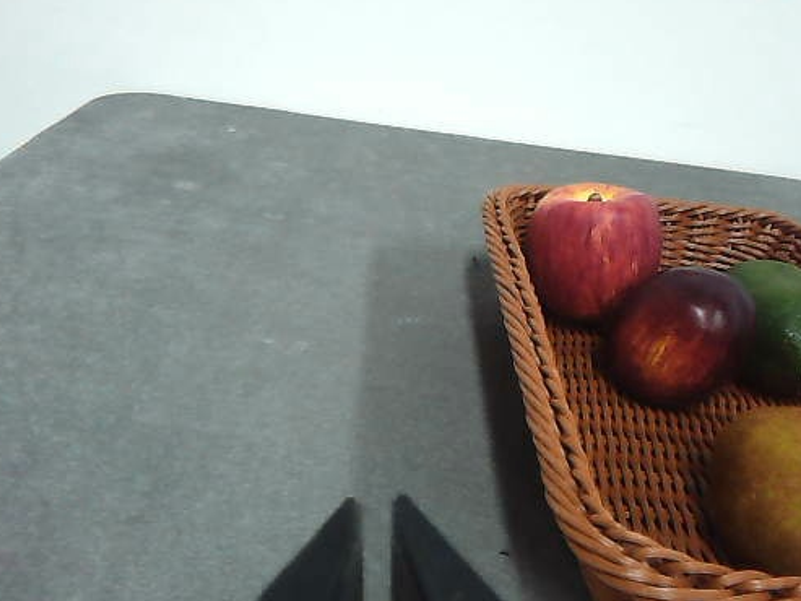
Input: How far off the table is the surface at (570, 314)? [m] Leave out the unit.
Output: 0.021
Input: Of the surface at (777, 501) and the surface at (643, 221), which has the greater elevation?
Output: surface at (643, 221)
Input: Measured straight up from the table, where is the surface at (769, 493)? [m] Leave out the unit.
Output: 0.045
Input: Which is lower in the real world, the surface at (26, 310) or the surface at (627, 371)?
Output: surface at (26, 310)
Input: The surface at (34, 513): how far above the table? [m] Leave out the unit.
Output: 0.000
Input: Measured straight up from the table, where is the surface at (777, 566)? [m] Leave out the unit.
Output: 0.027
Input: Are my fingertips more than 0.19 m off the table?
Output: no
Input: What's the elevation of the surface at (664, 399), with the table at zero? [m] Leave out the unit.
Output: 0.019
